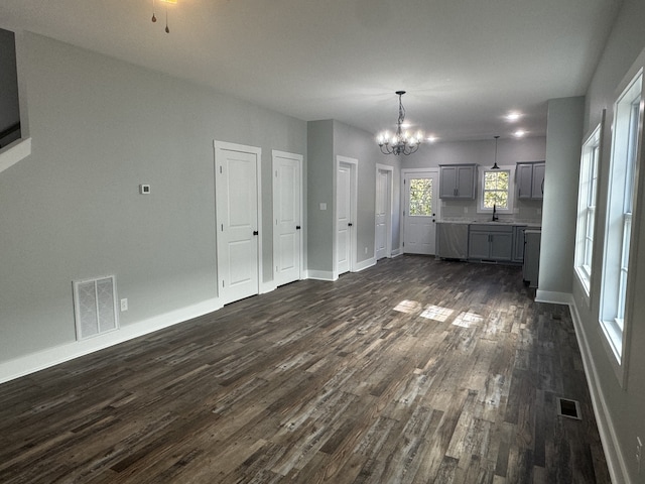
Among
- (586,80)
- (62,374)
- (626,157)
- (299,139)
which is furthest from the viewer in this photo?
(299,139)

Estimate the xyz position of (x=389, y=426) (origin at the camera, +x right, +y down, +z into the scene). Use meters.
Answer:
(0.42, 1.16, 2.53)

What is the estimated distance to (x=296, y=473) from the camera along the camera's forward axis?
2.08 meters

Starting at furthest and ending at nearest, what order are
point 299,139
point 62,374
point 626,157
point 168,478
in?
point 299,139 > point 62,374 > point 626,157 > point 168,478

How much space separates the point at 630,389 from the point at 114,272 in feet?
13.2

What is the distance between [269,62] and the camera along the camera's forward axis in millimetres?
3896

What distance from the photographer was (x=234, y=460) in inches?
86.0

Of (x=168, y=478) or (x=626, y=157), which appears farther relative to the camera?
(x=626, y=157)

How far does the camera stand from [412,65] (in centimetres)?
398

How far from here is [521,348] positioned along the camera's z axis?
3.82 meters

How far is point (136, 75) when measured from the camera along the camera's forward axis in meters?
4.00

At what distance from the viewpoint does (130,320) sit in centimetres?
408

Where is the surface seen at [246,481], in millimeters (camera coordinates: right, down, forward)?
(-382, 1200, 2018)

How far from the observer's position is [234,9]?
2.83m

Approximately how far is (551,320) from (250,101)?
4.69 metres

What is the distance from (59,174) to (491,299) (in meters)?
5.30

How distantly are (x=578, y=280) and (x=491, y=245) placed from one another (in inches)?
175

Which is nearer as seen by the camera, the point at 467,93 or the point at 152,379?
the point at 152,379

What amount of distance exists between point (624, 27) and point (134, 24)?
11.3ft

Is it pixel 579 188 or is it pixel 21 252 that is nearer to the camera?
pixel 21 252

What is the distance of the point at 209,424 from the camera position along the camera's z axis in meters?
2.54

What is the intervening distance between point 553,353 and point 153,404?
342 centimetres

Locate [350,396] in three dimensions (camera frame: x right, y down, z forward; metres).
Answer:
(0.20, 1.12, 2.90)
